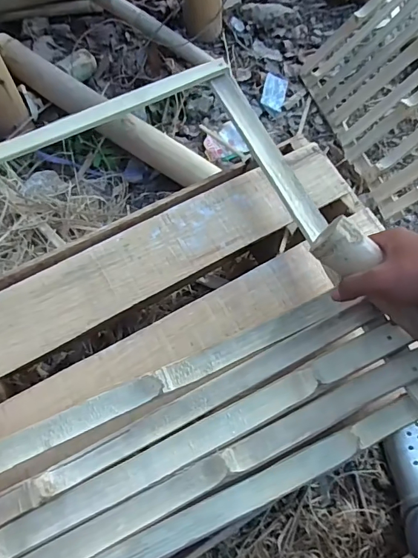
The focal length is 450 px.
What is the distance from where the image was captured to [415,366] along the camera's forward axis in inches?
18.36

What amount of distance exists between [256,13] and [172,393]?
3.621 feet

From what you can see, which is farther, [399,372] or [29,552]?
[399,372]

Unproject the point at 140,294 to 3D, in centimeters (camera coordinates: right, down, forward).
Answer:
(-8.3, 1.8, 53.1)

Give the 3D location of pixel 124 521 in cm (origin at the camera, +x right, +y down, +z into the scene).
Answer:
(-7.7, 22.2, 41.0)

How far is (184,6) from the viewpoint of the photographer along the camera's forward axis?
1.130 m

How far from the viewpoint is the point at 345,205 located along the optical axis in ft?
1.990

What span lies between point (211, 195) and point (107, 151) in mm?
513

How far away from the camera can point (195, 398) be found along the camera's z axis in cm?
45.3

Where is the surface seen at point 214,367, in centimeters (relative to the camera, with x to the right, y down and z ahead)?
(0.5, 9.0, 46.1)

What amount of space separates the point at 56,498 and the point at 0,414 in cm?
11.0

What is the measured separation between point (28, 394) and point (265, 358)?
0.253 m

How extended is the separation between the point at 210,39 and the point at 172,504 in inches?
43.77

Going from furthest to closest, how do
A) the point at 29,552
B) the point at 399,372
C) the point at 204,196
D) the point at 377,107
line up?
the point at 377,107
the point at 204,196
the point at 399,372
the point at 29,552

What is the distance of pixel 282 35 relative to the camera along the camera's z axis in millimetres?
1184

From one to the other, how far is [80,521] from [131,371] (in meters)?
0.150

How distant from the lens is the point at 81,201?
93.4 centimetres

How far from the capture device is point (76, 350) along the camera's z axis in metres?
0.863

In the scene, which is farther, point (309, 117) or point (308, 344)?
point (309, 117)

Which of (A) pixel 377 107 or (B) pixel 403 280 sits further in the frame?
(A) pixel 377 107

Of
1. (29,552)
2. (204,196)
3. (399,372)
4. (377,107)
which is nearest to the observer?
(29,552)

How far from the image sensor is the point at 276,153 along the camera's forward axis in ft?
1.848

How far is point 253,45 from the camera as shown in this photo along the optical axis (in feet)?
3.813
